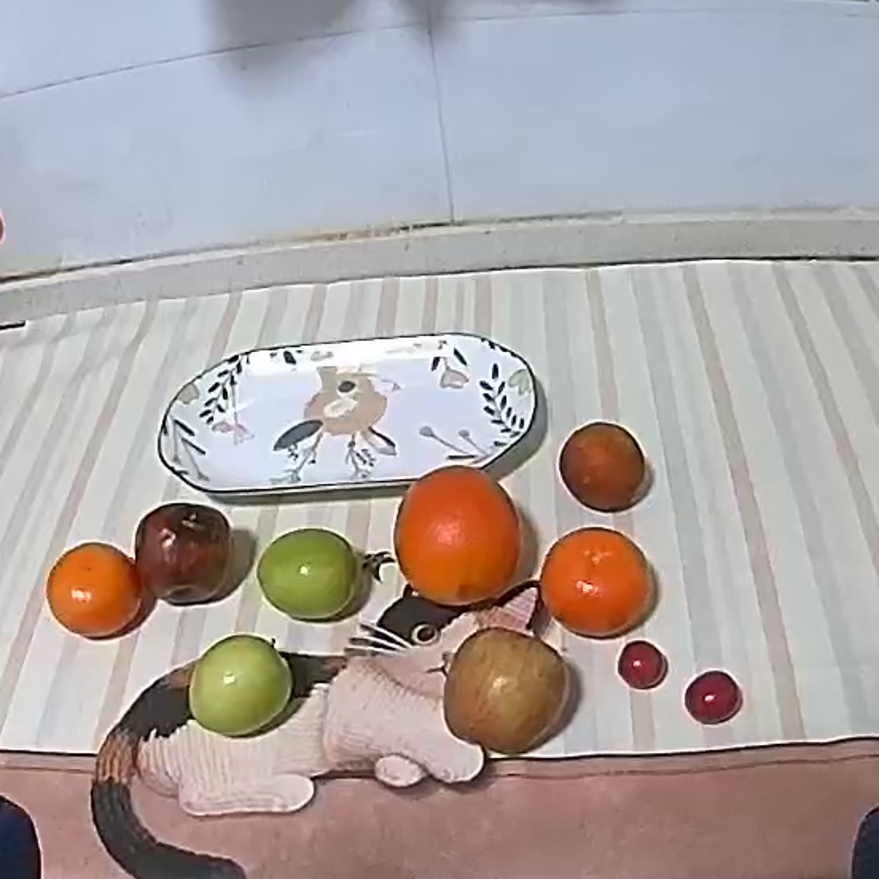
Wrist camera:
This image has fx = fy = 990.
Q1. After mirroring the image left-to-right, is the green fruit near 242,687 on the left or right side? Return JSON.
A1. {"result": "right"}

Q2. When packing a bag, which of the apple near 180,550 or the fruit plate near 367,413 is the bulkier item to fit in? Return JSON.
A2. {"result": "the fruit plate"}

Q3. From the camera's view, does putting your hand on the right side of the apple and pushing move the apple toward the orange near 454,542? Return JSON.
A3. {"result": "no"}

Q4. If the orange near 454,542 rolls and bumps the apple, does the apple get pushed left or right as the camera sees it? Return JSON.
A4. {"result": "left"}

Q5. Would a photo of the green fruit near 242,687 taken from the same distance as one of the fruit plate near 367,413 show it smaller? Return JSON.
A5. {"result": "yes"}

